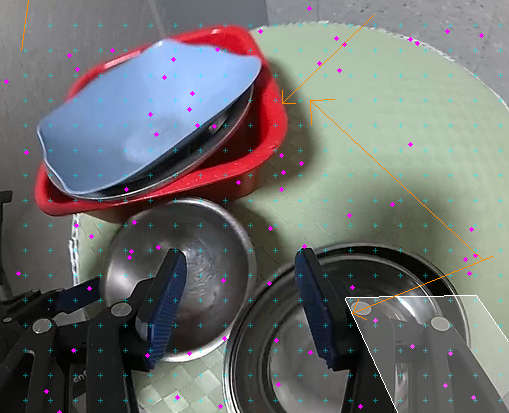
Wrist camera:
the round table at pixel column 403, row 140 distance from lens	29.1 cm
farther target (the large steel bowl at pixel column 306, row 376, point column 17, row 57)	Point column 17, row 57
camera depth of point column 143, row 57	28.1 cm
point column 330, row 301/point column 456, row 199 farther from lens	Point column 456, row 199
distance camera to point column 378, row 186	26.9 cm
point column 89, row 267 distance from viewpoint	25.6 cm
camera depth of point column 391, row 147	28.8 cm
